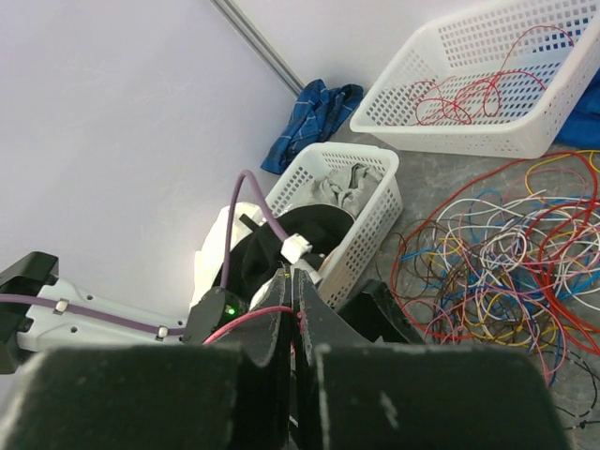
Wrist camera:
- distance from camera to point <407, 235> (centimetres): 57.9
- point <255, 137> compared to point <357, 279>, nearer: point <357, 279>
- point <103, 66>/point <587, 137> farther from lens: point <103, 66>
- depth of point <92, 338> (centimetres): 34.7
